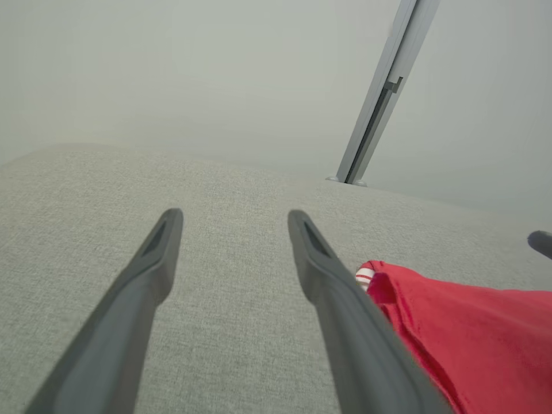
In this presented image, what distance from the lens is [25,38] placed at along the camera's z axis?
0.556 metres

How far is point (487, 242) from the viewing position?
1.235 feet

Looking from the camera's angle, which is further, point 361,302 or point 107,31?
point 107,31

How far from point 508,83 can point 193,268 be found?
0.805m

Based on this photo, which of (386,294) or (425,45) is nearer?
(386,294)

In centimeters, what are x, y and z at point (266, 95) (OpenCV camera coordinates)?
(-2.1, -26.5, 65.3)

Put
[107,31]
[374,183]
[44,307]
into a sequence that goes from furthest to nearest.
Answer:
1. [374,183]
2. [107,31]
3. [44,307]

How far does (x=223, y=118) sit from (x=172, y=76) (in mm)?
152

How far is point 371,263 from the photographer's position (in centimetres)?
26.4

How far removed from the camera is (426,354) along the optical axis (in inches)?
7.41

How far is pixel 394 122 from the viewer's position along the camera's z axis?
0.708m

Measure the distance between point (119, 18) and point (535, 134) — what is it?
101.7cm

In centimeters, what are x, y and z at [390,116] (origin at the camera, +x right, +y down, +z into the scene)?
(27.8, -22.1, 70.2)

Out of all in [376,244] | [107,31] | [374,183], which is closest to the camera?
[376,244]

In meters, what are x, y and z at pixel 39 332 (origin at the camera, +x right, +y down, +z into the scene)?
(-0.155, 0.083, 0.168)

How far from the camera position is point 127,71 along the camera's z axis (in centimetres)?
60.8

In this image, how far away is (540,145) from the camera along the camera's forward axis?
74.9 centimetres

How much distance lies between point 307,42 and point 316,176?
329 mm

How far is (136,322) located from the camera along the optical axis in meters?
0.065

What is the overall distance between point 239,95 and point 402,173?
1.568 ft

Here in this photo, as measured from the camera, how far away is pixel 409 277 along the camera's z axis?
230 millimetres

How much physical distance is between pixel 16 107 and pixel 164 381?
865 mm

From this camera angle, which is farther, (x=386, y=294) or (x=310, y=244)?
(x=386, y=294)
